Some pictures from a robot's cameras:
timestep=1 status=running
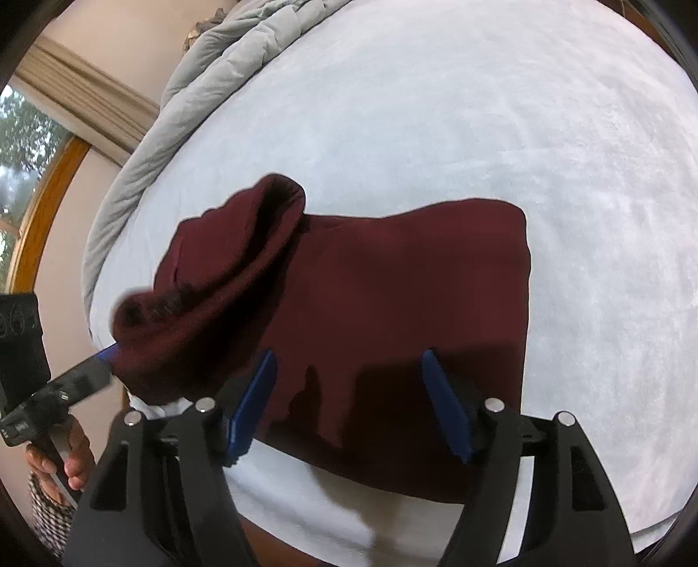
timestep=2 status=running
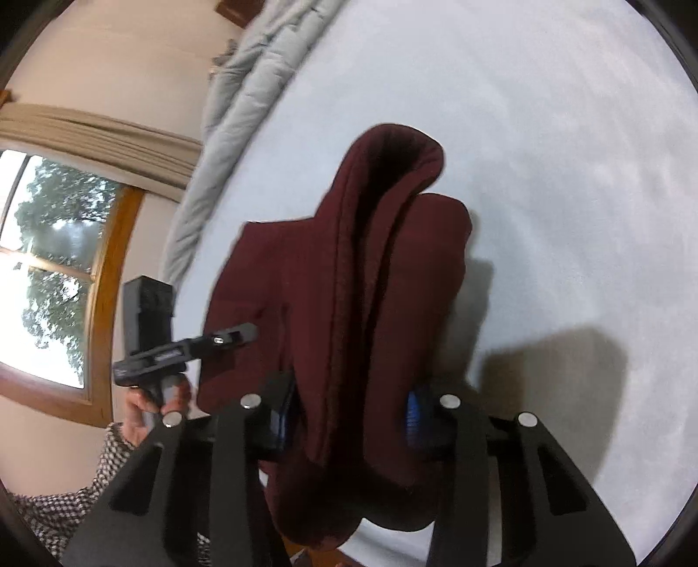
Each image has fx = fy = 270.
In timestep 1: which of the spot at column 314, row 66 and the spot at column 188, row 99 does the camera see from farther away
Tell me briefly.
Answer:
That would be the spot at column 188, row 99.
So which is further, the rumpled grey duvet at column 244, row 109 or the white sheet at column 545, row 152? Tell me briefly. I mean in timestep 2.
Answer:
The rumpled grey duvet, I'd say.
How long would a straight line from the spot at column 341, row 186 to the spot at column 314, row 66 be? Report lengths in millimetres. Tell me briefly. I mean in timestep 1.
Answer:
They're about 370 millimetres apart.
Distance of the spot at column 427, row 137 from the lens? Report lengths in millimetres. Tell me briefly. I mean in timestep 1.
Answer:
Approximately 210 millimetres.
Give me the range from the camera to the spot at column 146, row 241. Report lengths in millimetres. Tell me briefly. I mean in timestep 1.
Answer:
427 millimetres or so.
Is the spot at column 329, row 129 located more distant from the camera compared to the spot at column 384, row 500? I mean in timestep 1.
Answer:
Yes.
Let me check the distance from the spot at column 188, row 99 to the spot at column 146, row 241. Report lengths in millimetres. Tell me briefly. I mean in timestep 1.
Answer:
Just about 403 millimetres.
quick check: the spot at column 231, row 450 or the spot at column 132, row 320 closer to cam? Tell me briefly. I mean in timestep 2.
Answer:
The spot at column 231, row 450, it seems.
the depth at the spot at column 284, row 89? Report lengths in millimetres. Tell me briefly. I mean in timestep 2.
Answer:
Looks like 630 millimetres.
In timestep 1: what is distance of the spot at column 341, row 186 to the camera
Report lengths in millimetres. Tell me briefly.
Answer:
About 237 millimetres from the camera.
